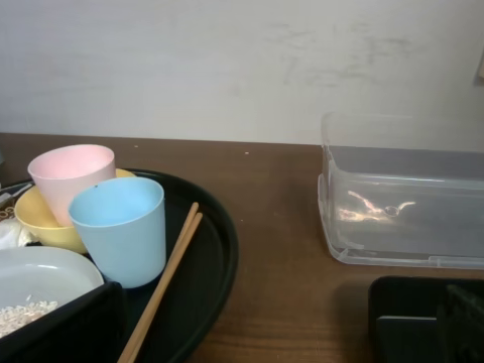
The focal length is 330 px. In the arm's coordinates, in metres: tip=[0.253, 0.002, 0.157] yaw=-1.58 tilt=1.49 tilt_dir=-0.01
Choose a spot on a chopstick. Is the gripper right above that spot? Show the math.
Chopstick: at (134, 344)
Spot straight below the gripper: below the picture
Offset right in the picture ≈ -0.102 m
Offset up in the picture ≈ 0.081 m
Picture right, in the arm's axes = (cos(yaw), sin(yaw)) = (cos(-1.58), sin(-1.58)) = (-0.009, -1.000)
Picture up, in the arm's axes = (-sin(yaw), cos(yaw)) = (1.000, -0.009)
Move = offset right * picture right + offset up * picture up = -0.102 * (-0.009, -1.000) + 0.081 * (1.000, -0.009) = (0.082, 0.101) m
Goal = tip + move = (0.253, 0.002) + (0.082, 0.101) = (0.335, 0.103) m
Length of the move = sqrt(0.082^2 + 0.101^2) = 0.130 m
Lined up (within 0.02 m)? 0.130 >= 0.02, so no
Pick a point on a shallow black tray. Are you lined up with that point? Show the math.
Shallow black tray: at (197, 292)
Spot straight below the gripper: below the picture
Offset right in the picture ≈ -0.072 m
Offset up in the picture ≈ 0.145 m
Picture right, in the arm's axes = (cos(yaw), sin(yaw)) = (cos(-1.58), sin(-1.58)) = (-0.009, -1.000)
Picture up, in the arm's axes = (-sin(yaw), cos(yaw)) = (1.000, -0.009)
Move = offset right * picture right + offset up * picture up = -0.072 * (-0.009, -1.000) + 0.145 * (1.000, -0.009) = (0.146, 0.071) m
Goal = tip + move = (0.253, 0.002) + (0.146, 0.071) = (0.399, 0.073) m
Length of the move = sqrt(0.146^2 + 0.071^2) = 0.162 m
Lined up (within 0.02 m)? 0.162 >= 0.02, so no
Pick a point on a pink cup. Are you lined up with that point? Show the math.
Pink cup: at (74, 166)
Spot straight below the gripper: below the picture
Offset right in the picture ≈ -0.223 m
Offset up in the picture ≈ 0.246 m
Picture right, in the arm's axes = (cos(yaw), sin(yaw)) = (cos(-1.58), sin(-1.58)) = (-0.009, -1.000)
Picture up, in the arm's axes = (-sin(yaw), cos(yaw)) = (1.000, -0.009)
Move = offset right * picture right + offset up * picture up = -0.223 * (-0.009, -1.000) + 0.246 * (1.000, -0.009) = (0.248, 0.221) m
Goal = tip + move = (0.253, 0.002) + (0.248, 0.221) = (0.501, 0.223) m
Length of the move = sqrt(0.248^2 + 0.221^2) = 0.332 m
Lined up (within 0.02 m)? 0.332 >= 0.02, so no
